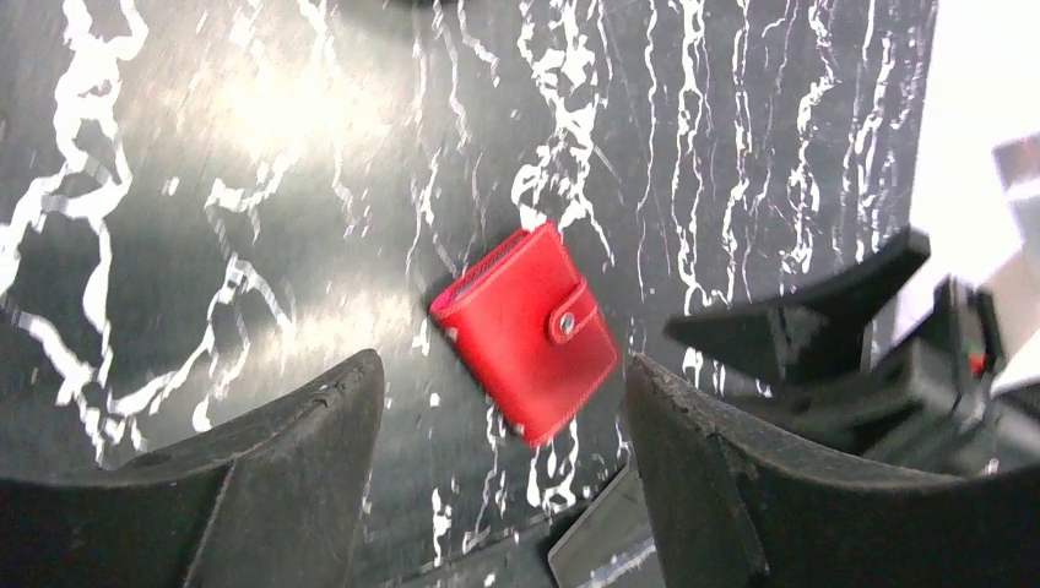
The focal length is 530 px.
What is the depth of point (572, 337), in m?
0.296
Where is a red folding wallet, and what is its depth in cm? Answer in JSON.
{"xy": [518, 315], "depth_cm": 27.4}
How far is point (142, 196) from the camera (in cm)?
19.2
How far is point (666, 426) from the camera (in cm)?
10.9
